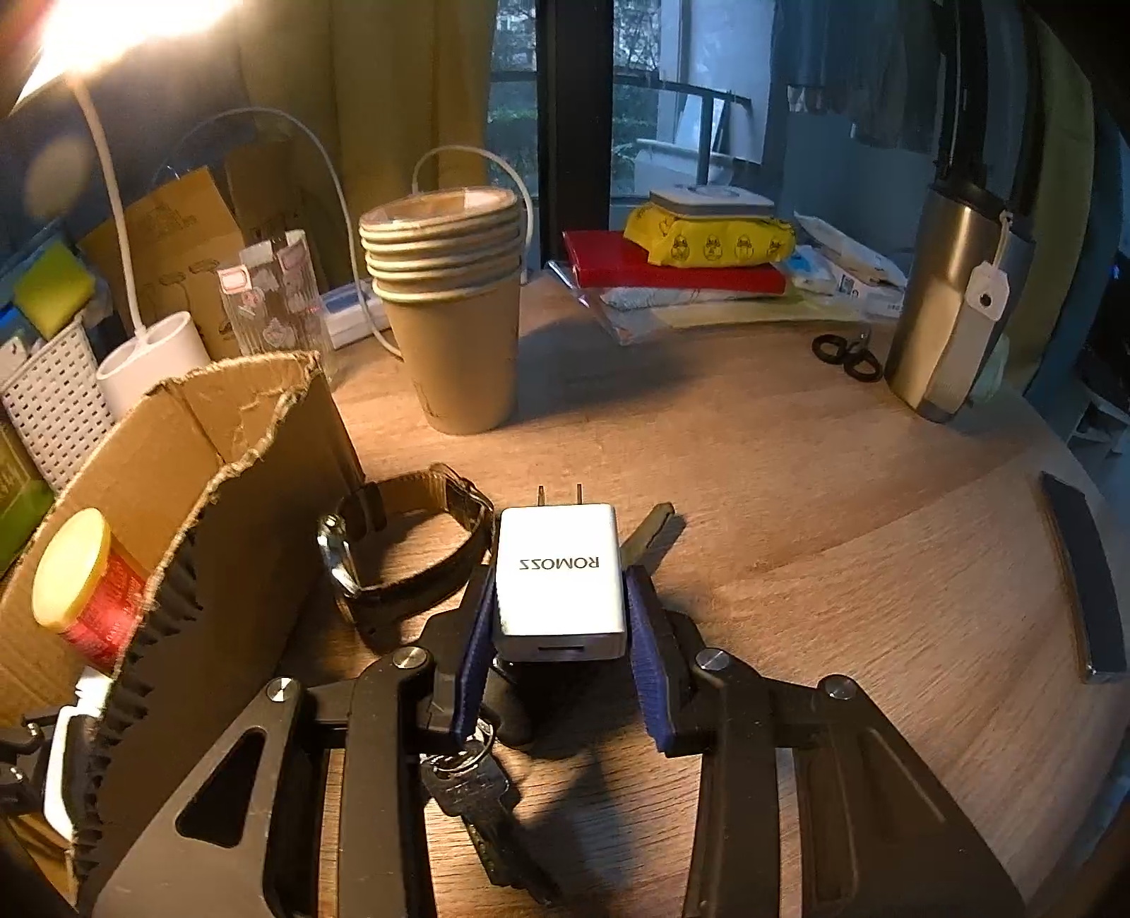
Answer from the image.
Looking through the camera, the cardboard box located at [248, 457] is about 11 cm away.
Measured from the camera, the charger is 11 cm away.
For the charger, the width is 3 cm.
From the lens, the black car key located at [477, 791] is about 10 cm away.
